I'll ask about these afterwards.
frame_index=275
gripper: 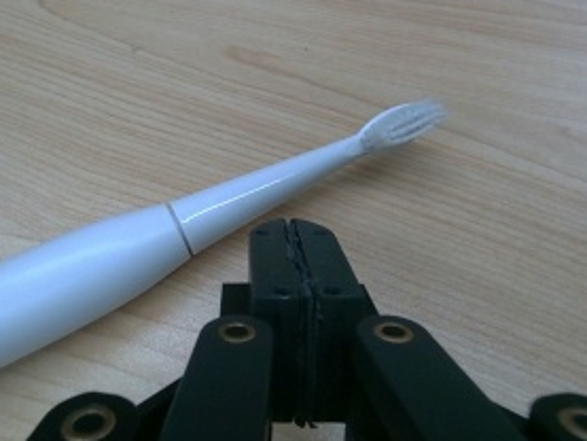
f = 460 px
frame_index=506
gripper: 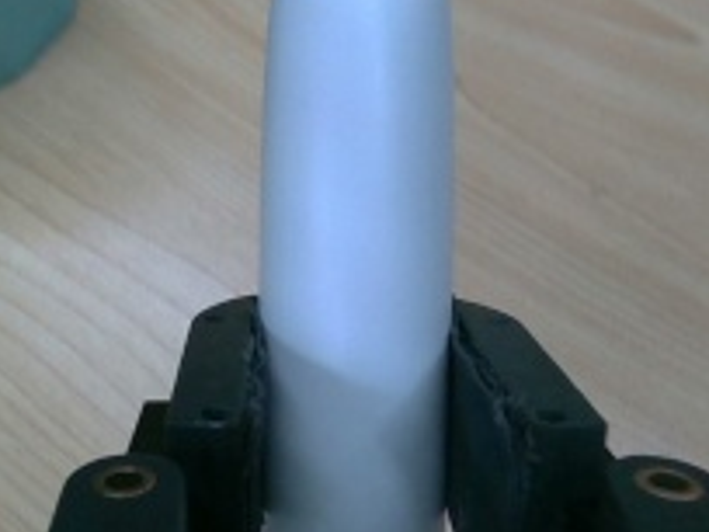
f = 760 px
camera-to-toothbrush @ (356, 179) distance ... 8.8 cm
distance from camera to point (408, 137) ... 8.9 cm
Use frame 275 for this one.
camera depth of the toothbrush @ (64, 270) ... 11.2 cm
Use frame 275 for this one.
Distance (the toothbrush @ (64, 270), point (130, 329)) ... 2.4 cm
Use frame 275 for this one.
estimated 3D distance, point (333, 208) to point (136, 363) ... 7.1 cm
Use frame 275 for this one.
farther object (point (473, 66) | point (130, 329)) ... Point (473, 66)
